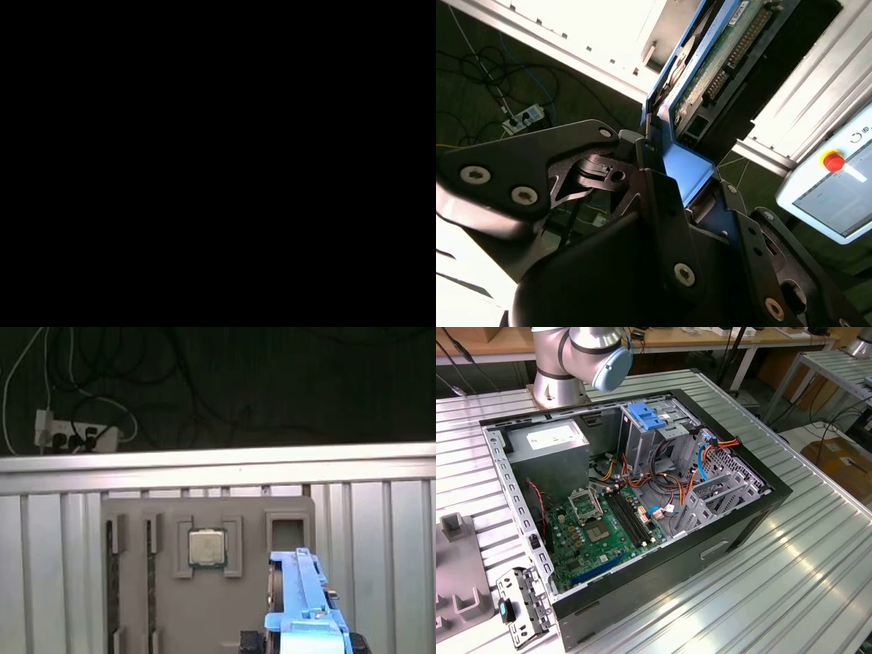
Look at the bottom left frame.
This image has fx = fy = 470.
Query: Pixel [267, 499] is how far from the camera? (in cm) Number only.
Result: 44.6
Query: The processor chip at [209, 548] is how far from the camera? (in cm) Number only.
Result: 44.3
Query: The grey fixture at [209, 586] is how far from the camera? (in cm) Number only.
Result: 45.4
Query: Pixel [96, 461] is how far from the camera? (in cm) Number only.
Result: 47.1
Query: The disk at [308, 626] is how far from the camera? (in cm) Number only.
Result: 13.5
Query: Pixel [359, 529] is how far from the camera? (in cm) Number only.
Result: 44.5
